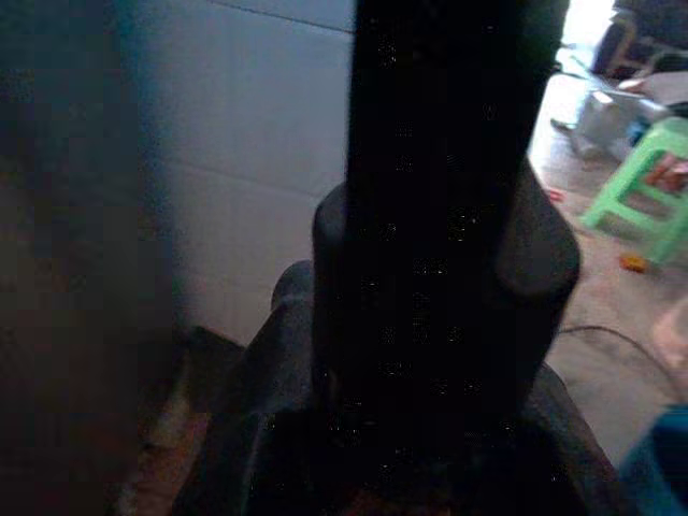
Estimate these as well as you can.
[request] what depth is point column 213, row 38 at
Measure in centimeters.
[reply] About 56.8 cm.
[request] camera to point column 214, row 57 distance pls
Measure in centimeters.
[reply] The camera is 58.4 cm from point column 214, row 57.
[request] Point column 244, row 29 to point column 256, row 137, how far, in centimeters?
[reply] It comes to 14.3 cm.
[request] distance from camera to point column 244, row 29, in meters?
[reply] That's 0.553 m.
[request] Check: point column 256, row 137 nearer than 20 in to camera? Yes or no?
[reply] No
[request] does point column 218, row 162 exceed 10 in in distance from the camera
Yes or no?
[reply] Yes
